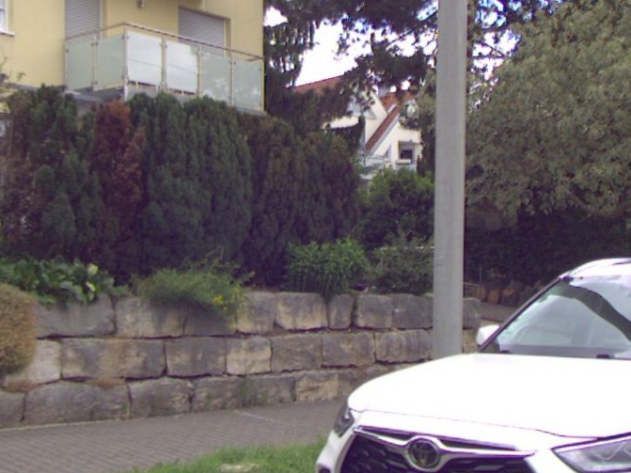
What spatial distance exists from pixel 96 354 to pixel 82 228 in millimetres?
1266

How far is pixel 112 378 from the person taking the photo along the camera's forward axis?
29.6 ft

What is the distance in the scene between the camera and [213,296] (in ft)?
31.5

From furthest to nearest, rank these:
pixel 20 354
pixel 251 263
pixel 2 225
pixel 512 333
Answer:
pixel 251 263 → pixel 2 225 → pixel 20 354 → pixel 512 333

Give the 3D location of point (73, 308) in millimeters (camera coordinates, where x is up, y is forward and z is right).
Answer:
(-674, 8931, -2358)

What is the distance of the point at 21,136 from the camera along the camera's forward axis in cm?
950

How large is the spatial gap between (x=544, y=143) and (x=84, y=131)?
5422 millimetres

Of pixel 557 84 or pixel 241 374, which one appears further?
pixel 557 84

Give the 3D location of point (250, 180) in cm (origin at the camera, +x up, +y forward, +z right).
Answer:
(61, 1056, -75)

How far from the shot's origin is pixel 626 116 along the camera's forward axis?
10.3 metres

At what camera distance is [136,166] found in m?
9.71

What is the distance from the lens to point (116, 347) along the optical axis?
9178 millimetres

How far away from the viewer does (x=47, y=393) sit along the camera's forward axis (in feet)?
28.0

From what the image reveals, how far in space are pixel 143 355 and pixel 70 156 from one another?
80.9 inches

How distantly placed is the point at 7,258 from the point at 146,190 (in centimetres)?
164

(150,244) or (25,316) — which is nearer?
(25,316)

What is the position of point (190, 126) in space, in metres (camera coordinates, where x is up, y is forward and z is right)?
(1.13, 10.01, -1.35)

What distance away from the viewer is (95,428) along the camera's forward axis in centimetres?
842

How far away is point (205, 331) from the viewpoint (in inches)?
392

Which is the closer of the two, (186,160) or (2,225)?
(2,225)

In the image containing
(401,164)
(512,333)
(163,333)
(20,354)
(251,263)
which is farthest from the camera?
(401,164)

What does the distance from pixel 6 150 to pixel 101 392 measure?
2.51 meters

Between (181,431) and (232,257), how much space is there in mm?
2774
